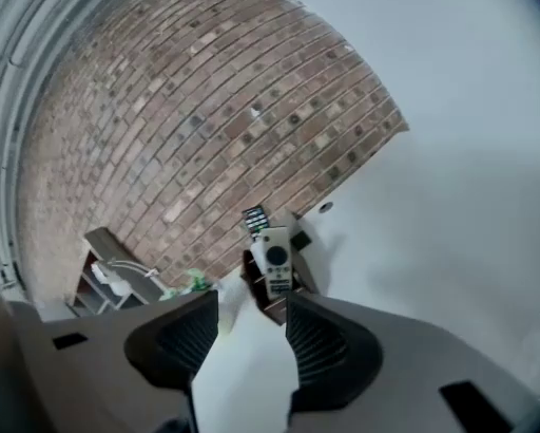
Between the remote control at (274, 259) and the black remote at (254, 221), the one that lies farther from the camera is the black remote.
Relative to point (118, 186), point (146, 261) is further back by 11.3 cm.
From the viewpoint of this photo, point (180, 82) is 43.0 cm away.
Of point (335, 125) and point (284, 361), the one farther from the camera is point (335, 125).
